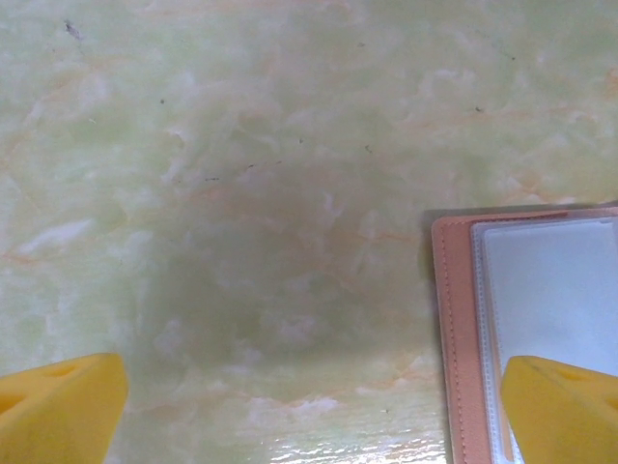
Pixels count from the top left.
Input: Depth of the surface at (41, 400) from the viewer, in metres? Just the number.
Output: 0.07
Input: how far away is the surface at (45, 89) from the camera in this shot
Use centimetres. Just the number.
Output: 16
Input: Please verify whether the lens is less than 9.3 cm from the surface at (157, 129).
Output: nope
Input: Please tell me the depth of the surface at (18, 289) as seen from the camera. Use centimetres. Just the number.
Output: 15
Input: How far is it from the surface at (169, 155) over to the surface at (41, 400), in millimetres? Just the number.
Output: 113
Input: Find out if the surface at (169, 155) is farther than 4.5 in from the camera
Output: yep
